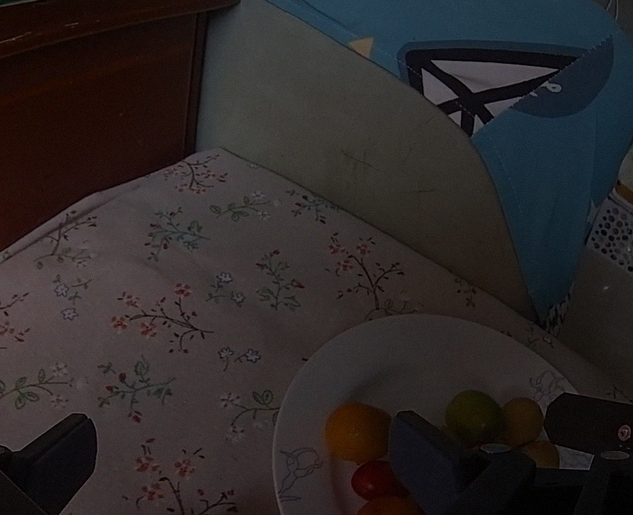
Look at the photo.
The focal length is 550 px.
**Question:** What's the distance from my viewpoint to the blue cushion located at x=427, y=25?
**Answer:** Approximately 32.5cm.

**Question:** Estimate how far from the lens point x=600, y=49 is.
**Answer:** Approximately 27.8cm.

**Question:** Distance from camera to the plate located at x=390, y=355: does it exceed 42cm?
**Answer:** No.

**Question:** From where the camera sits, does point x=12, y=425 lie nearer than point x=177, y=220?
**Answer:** Yes.

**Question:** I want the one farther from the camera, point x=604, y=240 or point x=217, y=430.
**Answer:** Point x=604, y=240.

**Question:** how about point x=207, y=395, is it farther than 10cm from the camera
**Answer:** Yes.

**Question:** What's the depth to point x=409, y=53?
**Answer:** Approximately 33.8cm.

